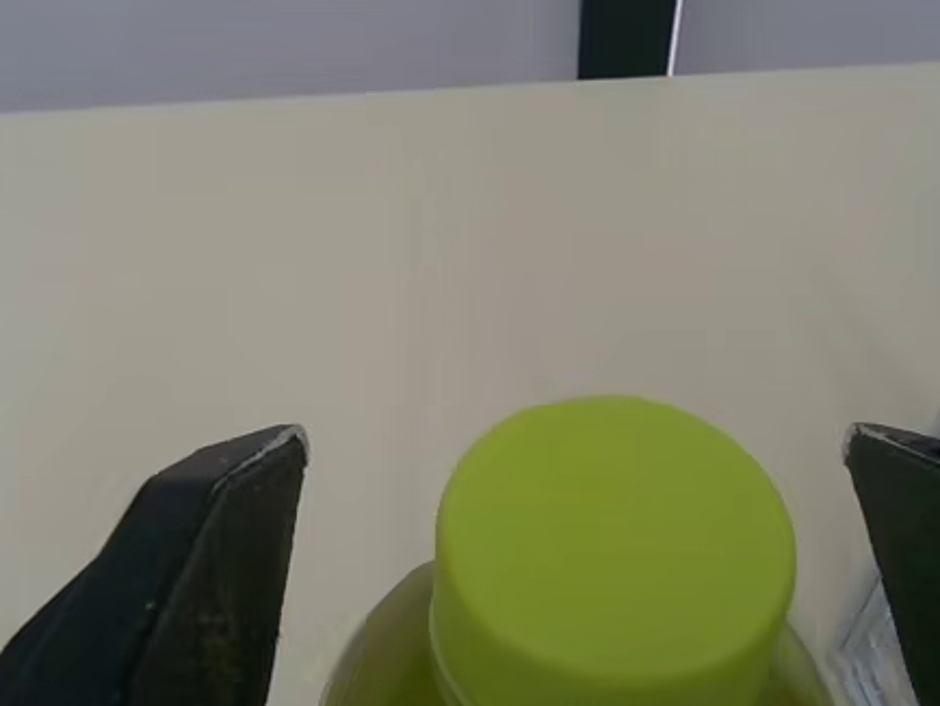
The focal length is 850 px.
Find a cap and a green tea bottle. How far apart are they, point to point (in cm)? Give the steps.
Cap: at (614, 581), depth ≈ 6.2 cm
Green tea bottle: at (583, 704), depth ≈ 6.0 cm
Gap in the image plane ≈ 0.8 cm
Depth gap = 6.2 - 6.0 = 0.2 cm
Distance = sqrt(gap in the image plane^2 + depth gap^2) = sqrt(0.8^2 + 0.2^2) = 0.8 cm
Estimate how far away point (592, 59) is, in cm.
63.5
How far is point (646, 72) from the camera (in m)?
0.644
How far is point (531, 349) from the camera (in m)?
0.319
